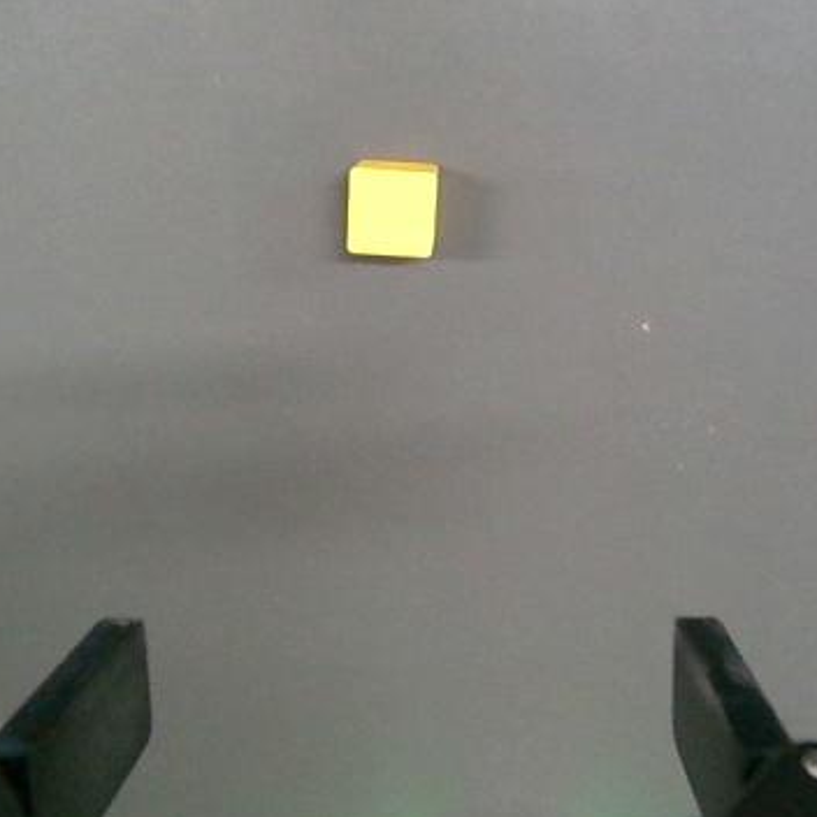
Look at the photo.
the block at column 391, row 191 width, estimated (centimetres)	5
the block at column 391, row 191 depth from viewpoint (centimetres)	52
